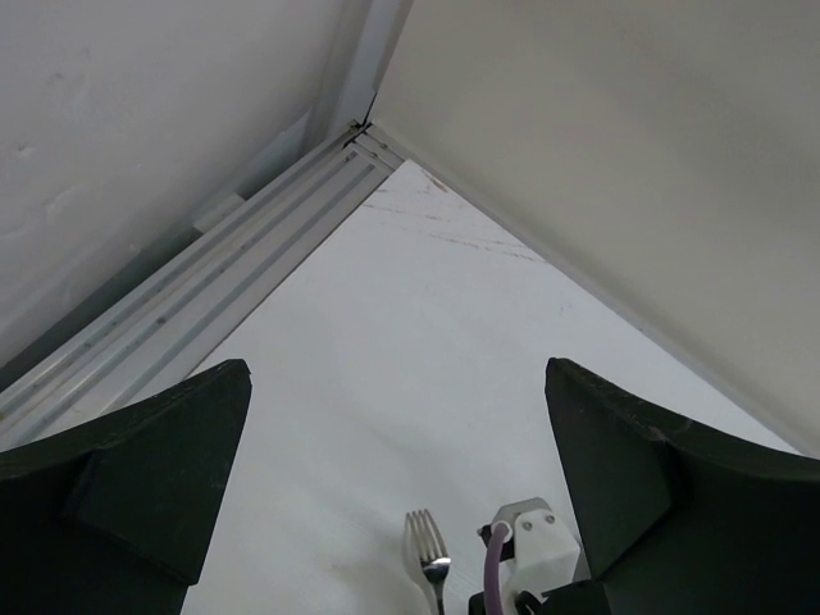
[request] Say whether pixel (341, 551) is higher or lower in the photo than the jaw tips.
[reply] In the photo, pixel (341, 551) appears lower than the jaw tips.
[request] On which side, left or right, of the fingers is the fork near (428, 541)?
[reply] That's right.
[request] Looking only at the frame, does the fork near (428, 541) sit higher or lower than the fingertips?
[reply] The fork near (428, 541) is lower in the frame.
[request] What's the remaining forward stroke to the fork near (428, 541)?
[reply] Close to 4.3 cm.
